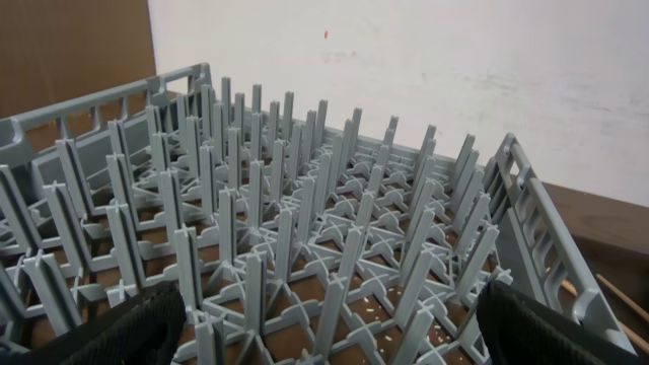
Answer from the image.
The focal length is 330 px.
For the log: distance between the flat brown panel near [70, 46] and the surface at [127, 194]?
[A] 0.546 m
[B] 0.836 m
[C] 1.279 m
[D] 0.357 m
[D] 0.357 m
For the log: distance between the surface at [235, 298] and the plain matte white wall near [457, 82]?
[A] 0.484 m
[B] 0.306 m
[A] 0.484 m
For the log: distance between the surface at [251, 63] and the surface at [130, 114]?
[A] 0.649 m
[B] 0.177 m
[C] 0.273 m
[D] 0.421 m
[C] 0.273 m
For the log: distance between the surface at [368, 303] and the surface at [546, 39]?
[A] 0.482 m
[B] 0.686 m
[A] 0.482 m
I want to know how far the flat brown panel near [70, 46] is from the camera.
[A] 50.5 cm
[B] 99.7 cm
[A] 50.5 cm
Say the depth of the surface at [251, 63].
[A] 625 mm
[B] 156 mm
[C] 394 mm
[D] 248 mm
[A] 625 mm
